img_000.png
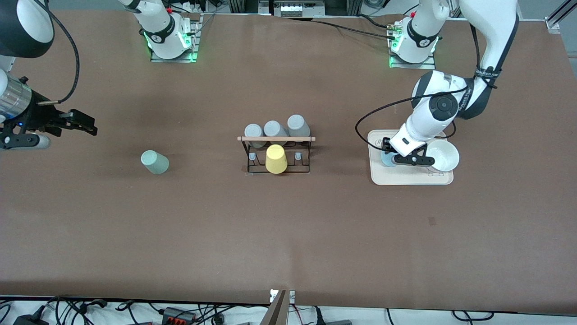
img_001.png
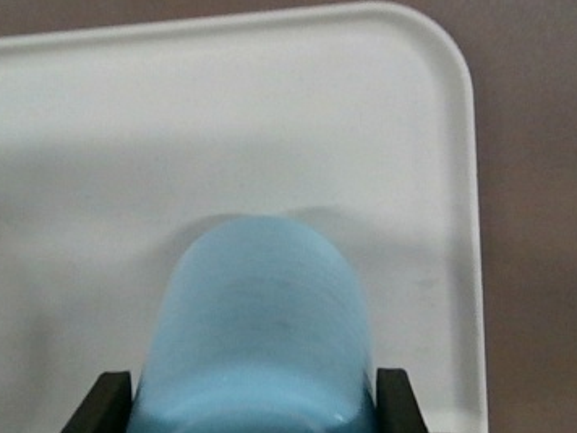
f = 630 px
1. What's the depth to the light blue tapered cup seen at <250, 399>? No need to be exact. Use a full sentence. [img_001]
Relative to the camera, the light blue tapered cup seen at <250, 399> sits at a depth of 13 cm.
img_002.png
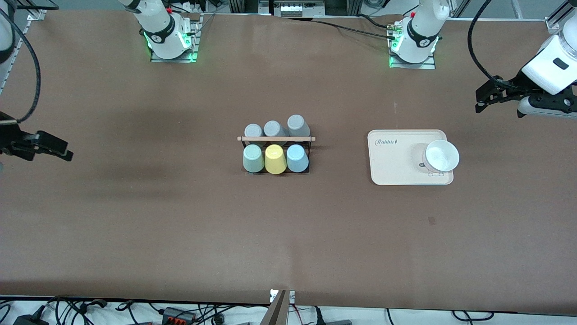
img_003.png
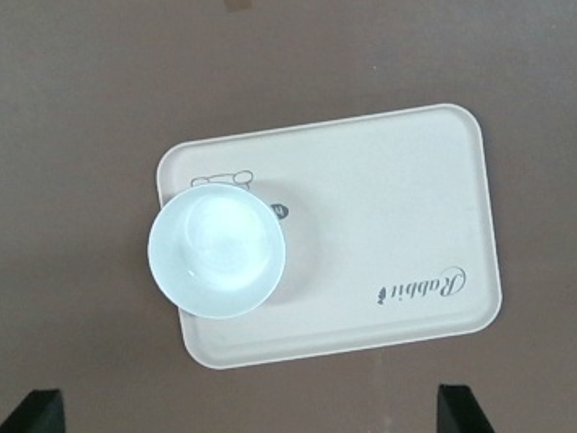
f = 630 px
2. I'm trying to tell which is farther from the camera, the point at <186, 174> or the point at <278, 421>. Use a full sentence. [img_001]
Of the point at <186, 174> and the point at <278, 421>, the more distant from the viewpoint is the point at <186, 174>.
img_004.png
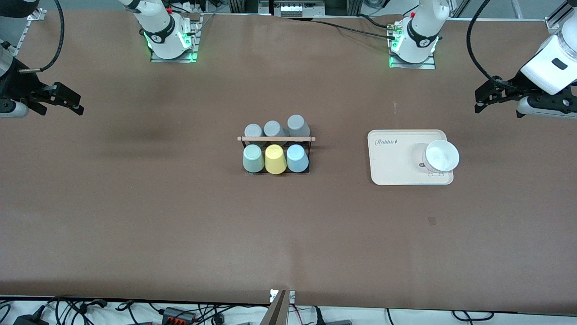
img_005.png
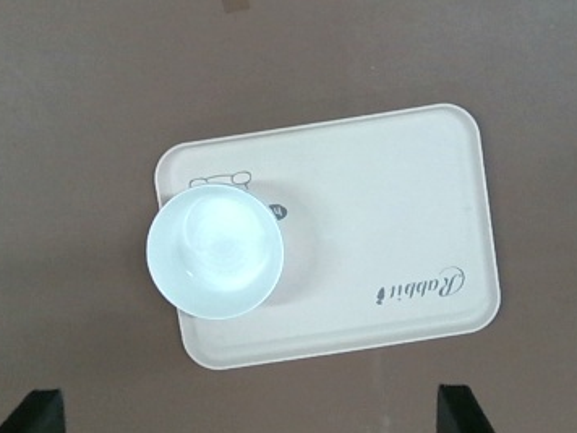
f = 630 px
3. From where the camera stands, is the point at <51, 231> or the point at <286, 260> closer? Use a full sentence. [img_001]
Depth-wise, of the point at <51, 231> and the point at <286, 260>, the nearer is the point at <286, 260>.
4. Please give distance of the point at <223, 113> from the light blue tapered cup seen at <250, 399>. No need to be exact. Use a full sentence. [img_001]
The light blue tapered cup seen at <250, 399> lies at a distance from the point at <223, 113> of about 12 cm.
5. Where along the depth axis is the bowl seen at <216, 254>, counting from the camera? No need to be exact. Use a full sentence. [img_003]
The depth of the bowl seen at <216, 254> is 59 cm.
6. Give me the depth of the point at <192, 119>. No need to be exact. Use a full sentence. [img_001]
The picture puts the point at <192, 119> at a depth of 22 cm.
